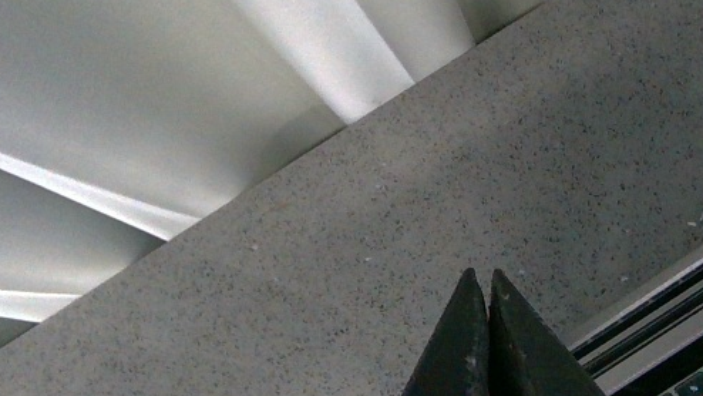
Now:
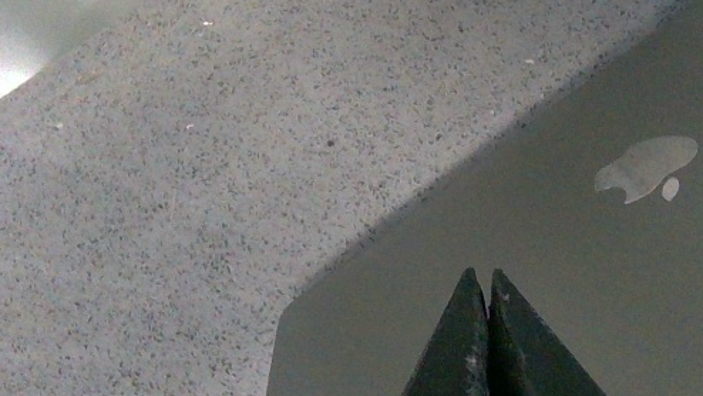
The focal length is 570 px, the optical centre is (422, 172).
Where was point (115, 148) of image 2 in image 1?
[302, 273]
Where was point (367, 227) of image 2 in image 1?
hidden
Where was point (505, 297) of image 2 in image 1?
on the gripper
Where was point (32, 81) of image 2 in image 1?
[231, 205]
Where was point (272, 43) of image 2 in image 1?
[444, 187]
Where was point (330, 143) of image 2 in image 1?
hidden
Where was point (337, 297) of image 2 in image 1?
out of view
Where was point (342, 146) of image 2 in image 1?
hidden
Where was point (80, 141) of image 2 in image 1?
[272, 263]
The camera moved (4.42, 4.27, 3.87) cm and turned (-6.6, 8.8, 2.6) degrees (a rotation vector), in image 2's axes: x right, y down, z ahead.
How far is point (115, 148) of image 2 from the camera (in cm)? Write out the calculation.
In image 1: (302, 273)
Lens distortion: small
With the camera's turn undone = (302, 273) rotated by (6.6, -8.8, -2.6) degrees = (213, 217)
Disparity in x = 213 − 115 = 98 px
Pixels from centre = 213 − 422 = -209 px
Depth = (focal length × move right − pixels from centre × move ahead) / disparity = (570 × 4.42 − (-209) × 3.87) / 98 = (2519.4 − (-808.83)) / 98 = 3328.23 / 98 = 34.0 cm
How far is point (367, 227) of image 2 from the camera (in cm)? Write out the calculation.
In image 1: hidden, so can't triangulate
Depth ≈ 28.6 cm
